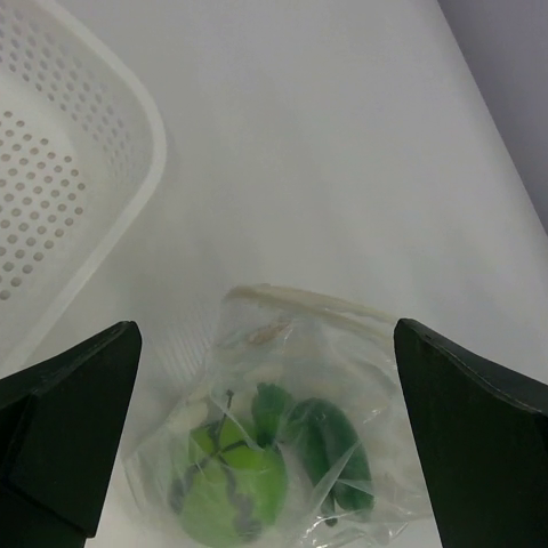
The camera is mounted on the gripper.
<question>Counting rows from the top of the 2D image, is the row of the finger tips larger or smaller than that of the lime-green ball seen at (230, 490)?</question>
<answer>smaller</answer>
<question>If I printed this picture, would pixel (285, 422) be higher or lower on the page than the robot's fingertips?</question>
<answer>lower</answer>
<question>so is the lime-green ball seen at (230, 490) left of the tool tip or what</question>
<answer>yes</answer>
